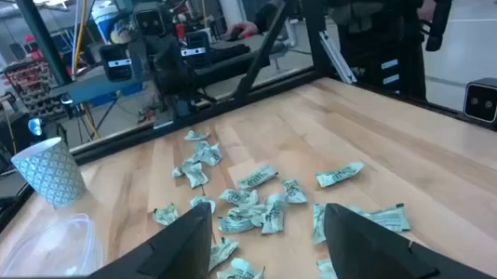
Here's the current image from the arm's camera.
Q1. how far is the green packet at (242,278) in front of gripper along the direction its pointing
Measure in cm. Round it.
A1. ~10 centimetres

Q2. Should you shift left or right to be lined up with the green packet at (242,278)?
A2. Left

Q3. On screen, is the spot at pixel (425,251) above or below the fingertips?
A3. Below

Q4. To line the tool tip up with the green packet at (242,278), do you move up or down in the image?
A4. Down

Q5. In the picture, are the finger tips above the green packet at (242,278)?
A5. Yes

